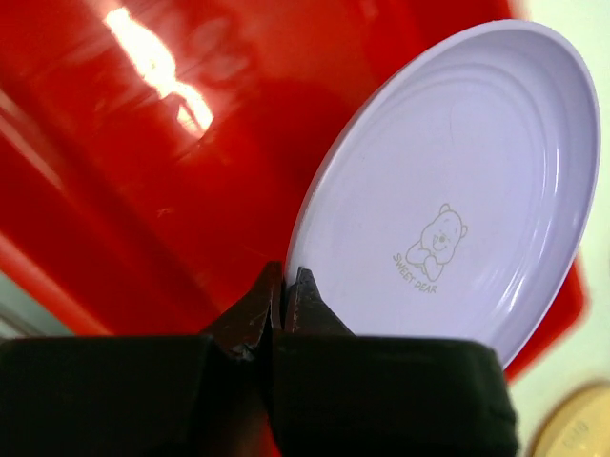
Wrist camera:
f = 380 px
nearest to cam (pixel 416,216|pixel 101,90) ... pixel 416,216
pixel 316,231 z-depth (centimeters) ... 13.9
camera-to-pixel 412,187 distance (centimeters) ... 16.3
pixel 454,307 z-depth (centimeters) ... 20.8
